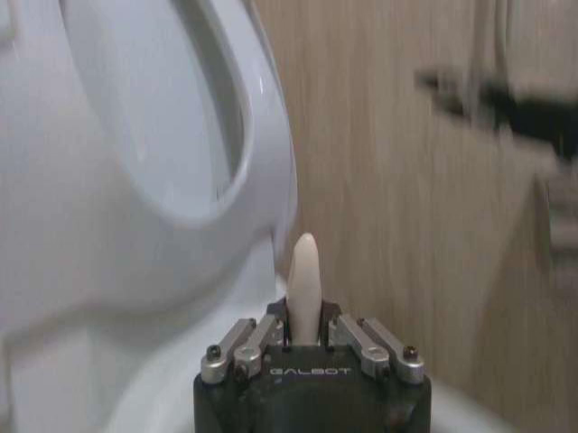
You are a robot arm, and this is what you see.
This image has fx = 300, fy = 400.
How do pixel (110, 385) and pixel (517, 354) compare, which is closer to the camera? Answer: pixel (110, 385)
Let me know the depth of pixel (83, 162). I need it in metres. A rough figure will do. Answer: 0.22
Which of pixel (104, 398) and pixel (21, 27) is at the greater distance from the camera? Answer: pixel (104, 398)
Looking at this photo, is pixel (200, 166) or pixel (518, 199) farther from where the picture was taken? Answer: pixel (518, 199)
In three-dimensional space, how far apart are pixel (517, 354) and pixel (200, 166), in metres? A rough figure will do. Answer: 0.65
